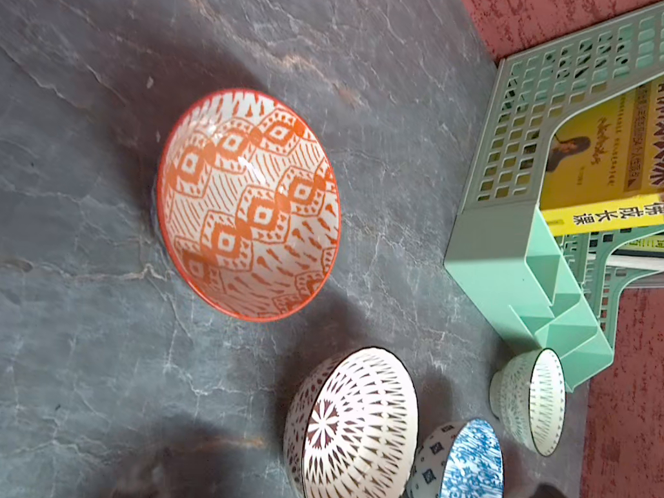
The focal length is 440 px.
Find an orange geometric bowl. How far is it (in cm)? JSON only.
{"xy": [248, 199], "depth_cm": 28.2}
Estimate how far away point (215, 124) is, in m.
0.24
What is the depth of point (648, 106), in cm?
43.5
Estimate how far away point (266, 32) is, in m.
0.31
